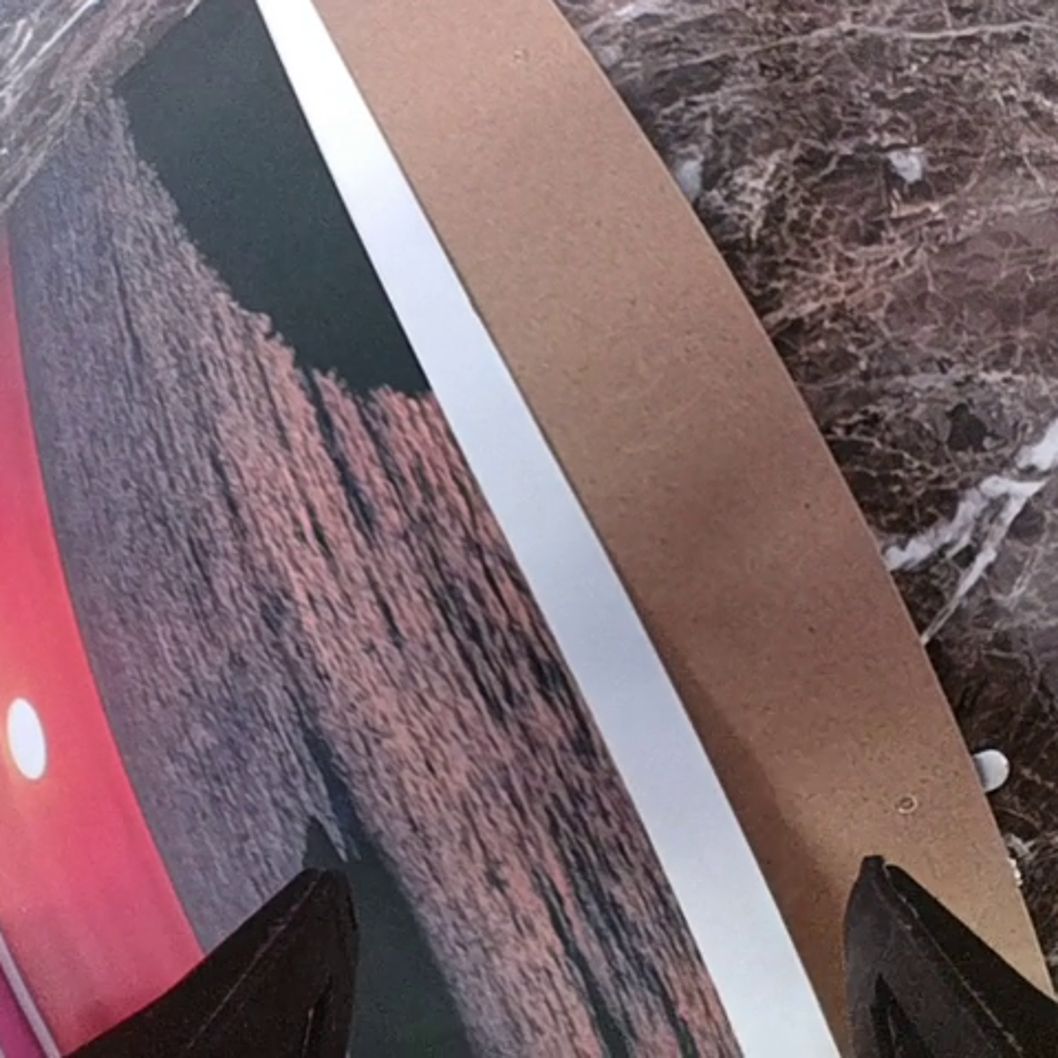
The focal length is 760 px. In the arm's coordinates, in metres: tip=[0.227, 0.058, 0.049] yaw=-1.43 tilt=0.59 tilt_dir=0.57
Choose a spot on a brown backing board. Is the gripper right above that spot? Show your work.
Brown backing board: pixel (664, 397)
Spot straight below the gripper: (659, 830)
Error right in the picture ≈ 0.001 m
Error up in the picture ≈ 0.080 m
Picture right, in the arm's axes = (cos(yaw), sin(yaw)) = (cos(-1.43), sin(-1.43)) = (0.140, -0.990)
Picture up, in the arm's axes = (-sin(yaw), cos(yaw)) = (0.990, 0.140)
Move = error right * picture right + error up * picture up = 0.001 * (0.140, -0.990) + 0.080 * (0.990, 0.140) = (0.079, 0.010) m
Target = tip + move = (0.227, 0.058) + (0.079, 0.010) = (0.306, 0.068) m
Distance to move = sqrt(0.079^2 + 0.010^2) = 0.080 m
Lined up (within 0.02 m)? 0.080 >= 0.02, so no
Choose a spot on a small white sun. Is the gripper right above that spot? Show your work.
Small white sun: pixel (23, 726)
Spot straight below the gripper: (659, 830)
Error right in the picture ≈ -0.209 m
Error up in the picture ≈ -0.004 m
Picture right, in the arm's axes = (cos(yaw), sin(yaw)) = (cos(-1.43), sin(-1.43)) = (0.140, -0.990)
Picture up, in the arm's axes = (-sin(yaw), cos(yaw)) = (0.990, 0.140)
Move = error right * picture right + error up * picture up = -0.209 * (0.140, -0.990) + (-0.004) * (0.990, 0.140) = (-0.033, 0.206) m
Target = tip + move = (0.227, 0.058) + (-0.033, 0.206) = (0.194, 0.264) m
Distance to move = sqrt((-0.033)^2 + 0.206^2) = 0.209 m
Lined up (within 0.02 m)? 0.209 >= 0.02, so no
